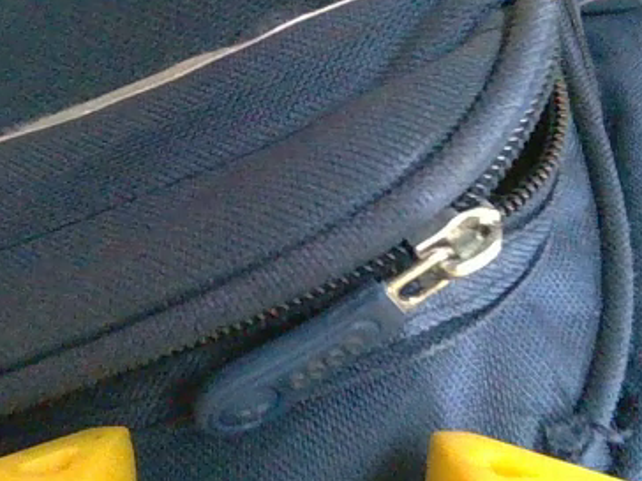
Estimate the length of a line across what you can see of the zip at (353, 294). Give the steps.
Real span ≈ 6.6 cm
Edge pixels: (194, 410), (565, 142)
Apparent span = sqrt((565 - 194)^2 + (410 - 142)^2) = 458 px
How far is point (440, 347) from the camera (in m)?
0.096
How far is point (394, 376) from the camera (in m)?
0.095
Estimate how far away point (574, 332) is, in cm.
10.8
